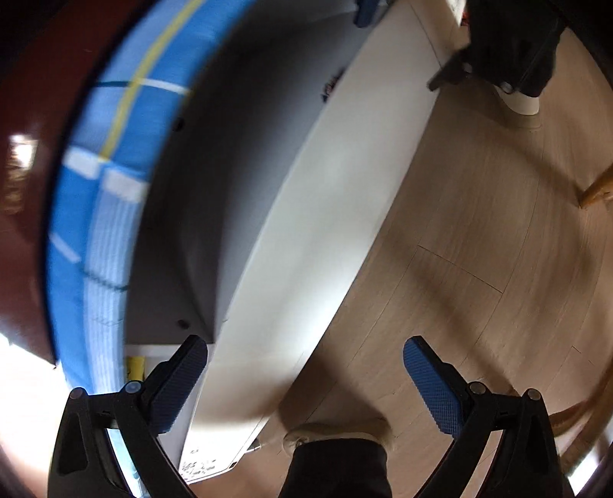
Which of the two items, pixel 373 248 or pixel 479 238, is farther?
pixel 373 248

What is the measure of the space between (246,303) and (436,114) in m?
0.474

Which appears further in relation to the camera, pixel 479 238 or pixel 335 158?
pixel 479 238

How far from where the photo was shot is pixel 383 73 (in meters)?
0.172

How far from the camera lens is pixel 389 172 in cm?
25.1

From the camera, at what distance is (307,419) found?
44.4cm

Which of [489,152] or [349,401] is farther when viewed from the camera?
[349,401]

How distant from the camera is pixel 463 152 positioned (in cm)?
30.5

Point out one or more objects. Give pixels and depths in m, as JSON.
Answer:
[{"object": "wooden floor", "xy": [459, 229], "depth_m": 0.306}]

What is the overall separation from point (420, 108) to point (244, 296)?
312 mm

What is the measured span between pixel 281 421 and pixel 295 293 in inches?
16.96

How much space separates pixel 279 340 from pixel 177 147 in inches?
18.99

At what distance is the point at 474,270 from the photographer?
0.284m

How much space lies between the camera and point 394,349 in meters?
0.352

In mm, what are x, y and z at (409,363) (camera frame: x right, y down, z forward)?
(51, 48, 98)

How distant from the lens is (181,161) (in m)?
0.441

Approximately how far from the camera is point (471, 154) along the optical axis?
29.4cm

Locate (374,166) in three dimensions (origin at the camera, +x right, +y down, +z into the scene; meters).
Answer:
(0.077, -0.106, 0.231)
